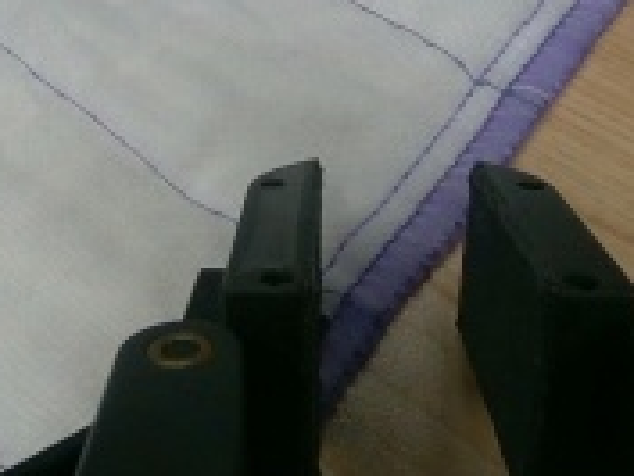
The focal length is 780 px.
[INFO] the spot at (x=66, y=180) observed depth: 12.3cm.
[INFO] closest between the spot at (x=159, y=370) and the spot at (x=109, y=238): The spot at (x=159, y=370).
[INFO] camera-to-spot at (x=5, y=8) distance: 13.9cm.
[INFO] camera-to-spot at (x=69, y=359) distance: 10.9cm.
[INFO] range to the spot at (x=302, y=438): 7.6cm.
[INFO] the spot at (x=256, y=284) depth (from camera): 7.4cm.
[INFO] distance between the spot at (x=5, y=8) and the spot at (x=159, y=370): 10.0cm.
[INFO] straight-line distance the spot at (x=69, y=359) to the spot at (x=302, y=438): 4.7cm.
